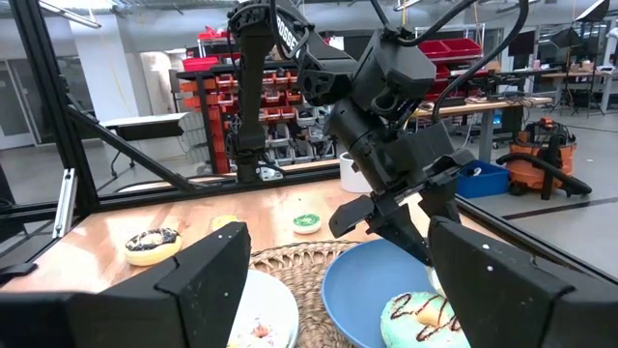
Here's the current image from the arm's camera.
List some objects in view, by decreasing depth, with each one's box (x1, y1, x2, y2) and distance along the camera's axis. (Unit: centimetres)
red storage bin: [441, 38, 482, 58]; 352.8 cm
red storage bin: [183, 56, 218, 72]; 255.2 cm
orange vacuum cleaner: [496, 118, 592, 200]; 254.6 cm
yellow donut: [125, 228, 182, 266]; 46.0 cm
woven placemat: [249, 241, 358, 348]; 41.9 cm
blue plate: [322, 239, 435, 348]; 35.0 cm
white plate: [232, 270, 299, 348]; 34.2 cm
green frosted donut: [380, 292, 470, 348]; 26.2 cm

